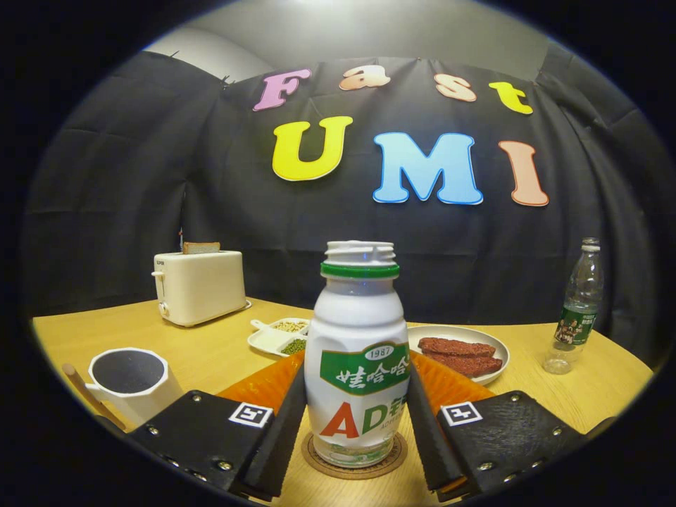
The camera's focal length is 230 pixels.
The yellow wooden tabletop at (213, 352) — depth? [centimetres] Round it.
Roughly 29 centimetres from the viewpoint.
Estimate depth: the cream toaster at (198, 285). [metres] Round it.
Depth: 0.39 metres.
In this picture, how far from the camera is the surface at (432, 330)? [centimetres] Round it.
36 centimetres.
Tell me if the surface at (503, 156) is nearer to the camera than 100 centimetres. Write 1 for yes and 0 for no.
1
